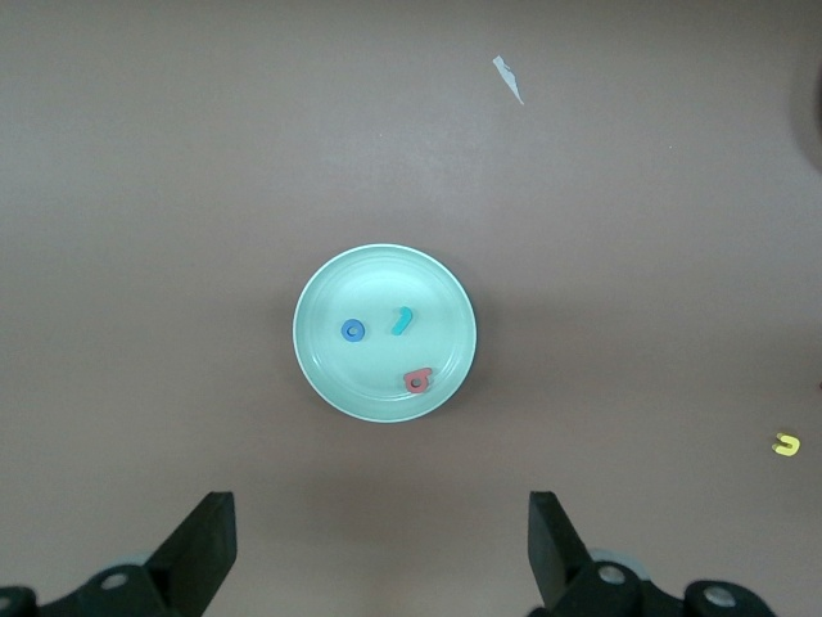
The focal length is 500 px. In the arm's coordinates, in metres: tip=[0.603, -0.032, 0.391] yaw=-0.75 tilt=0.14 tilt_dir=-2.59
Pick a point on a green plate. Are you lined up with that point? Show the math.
Green plate: at (409, 302)
Spot straight below the gripper: (418, 293)
Error right in the image ≈ -0.011 m
Error up in the image ≈ -0.010 m
Image right, in the arm's axes = (cos(yaw), sin(yaw)) = (cos(-0.75), sin(-0.75)) = (0.732, -0.682)
Image up, in the arm's axes = (-sin(yaw), cos(yaw)) = (0.682, 0.732)
Move = error right × image right + error up × image up = -0.011 × (0.732, -0.682) + (-0.010) × (0.682, 0.732) = (-0.015, 0.000) m
New position = tip + move = (0.603, -0.032) + (-0.015, 0.000) = (0.588, -0.032) m
Distance to move = √((-0.015)² + 0.000²) = 0.015 m
Lined up (within 0.02 m)? 0.015 < 0.02, so yes
